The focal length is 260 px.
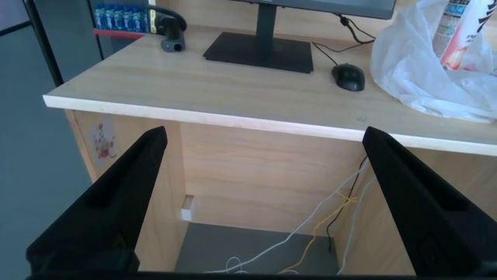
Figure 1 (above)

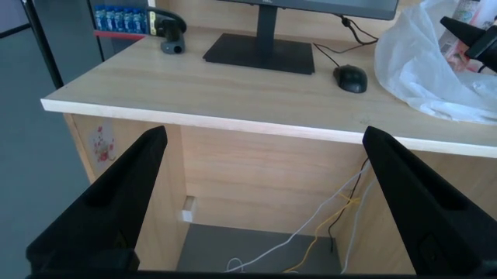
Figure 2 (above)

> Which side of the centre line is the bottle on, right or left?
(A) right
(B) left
B
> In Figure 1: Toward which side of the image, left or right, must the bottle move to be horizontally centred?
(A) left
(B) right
A
